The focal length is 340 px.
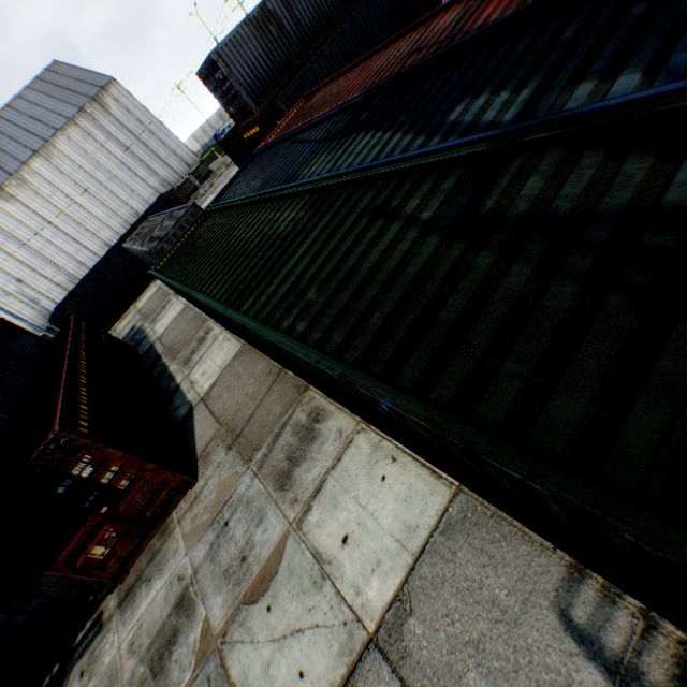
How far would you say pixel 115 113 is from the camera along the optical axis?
33.0 meters

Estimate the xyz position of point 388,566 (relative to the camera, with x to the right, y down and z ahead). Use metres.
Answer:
(0.58, 2.92, 4.50)

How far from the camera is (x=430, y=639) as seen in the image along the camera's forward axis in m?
3.81

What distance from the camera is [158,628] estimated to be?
6238 mm

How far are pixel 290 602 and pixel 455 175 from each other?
5972mm

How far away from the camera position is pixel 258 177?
8992mm

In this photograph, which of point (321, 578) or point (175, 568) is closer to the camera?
point (321, 578)

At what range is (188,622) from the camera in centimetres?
592

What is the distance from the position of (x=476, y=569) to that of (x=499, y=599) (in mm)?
338

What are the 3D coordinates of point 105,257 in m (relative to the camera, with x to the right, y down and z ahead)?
(-17.55, -6.38, 25.36)

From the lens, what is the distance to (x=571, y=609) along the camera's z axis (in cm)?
330

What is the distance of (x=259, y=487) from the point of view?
265 inches

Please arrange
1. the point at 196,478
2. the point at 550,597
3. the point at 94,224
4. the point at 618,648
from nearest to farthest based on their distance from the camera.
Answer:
the point at 618,648 < the point at 550,597 < the point at 196,478 < the point at 94,224

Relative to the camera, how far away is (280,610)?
198 inches

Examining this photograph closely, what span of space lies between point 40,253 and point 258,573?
128 feet

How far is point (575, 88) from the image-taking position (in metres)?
3.02

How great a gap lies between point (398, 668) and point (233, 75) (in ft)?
70.7

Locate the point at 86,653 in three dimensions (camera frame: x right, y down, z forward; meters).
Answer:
(-5.24, 6.31, 7.00)

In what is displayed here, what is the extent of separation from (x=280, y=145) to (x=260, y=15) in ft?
40.8

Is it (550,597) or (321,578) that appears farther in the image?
(321,578)

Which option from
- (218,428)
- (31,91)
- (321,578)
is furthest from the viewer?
(31,91)

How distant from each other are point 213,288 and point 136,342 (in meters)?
15.2

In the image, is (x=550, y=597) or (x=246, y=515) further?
(x=246, y=515)
